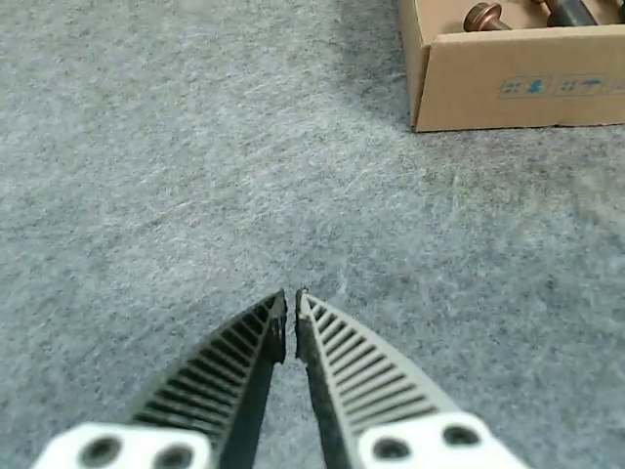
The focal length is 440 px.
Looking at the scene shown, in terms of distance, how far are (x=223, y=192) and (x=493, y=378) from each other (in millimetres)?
139

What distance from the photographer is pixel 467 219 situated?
190mm

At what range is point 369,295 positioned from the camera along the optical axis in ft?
0.586

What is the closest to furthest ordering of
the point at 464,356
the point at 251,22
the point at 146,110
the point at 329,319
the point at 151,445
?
the point at 151,445 → the point at 329,319 → the point at 464,356 → the point at 146,110 → the point at 251,22

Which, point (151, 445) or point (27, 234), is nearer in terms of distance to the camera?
point (151, 445)

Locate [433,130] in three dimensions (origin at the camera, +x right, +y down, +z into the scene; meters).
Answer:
(0.058, -0.049, 0.211)

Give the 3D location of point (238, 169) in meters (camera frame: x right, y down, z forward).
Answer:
(-0.036, -0.032, 0.216)

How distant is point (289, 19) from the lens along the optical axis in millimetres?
263

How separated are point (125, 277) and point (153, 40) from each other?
0.505ft

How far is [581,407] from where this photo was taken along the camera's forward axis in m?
0.153

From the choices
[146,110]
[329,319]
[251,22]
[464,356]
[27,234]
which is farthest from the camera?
[251,22]

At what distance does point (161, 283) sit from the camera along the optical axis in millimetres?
192

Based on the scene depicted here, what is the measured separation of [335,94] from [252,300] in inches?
4.64

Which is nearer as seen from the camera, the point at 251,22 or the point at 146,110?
the point at 146,110

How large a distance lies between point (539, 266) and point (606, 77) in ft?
0.267

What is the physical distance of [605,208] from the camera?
0.608ft

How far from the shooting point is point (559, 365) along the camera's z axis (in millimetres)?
160

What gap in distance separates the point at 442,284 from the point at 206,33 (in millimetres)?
202

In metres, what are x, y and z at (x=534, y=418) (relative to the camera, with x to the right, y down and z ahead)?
(0.077, 0.064, 0.153)

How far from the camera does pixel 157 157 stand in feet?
0.738

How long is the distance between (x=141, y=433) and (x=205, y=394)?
16mm

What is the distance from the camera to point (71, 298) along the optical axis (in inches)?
7.62

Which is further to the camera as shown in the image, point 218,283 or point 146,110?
point 146,110
